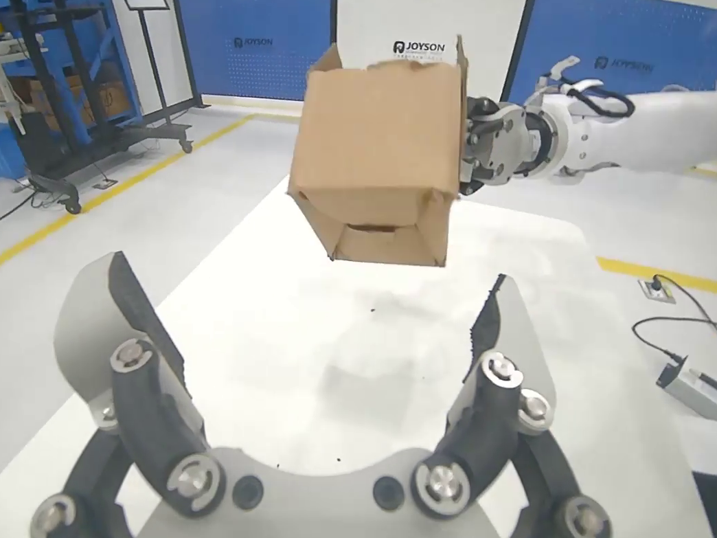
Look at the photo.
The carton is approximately 77 mm in width.
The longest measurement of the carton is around 121 mm.
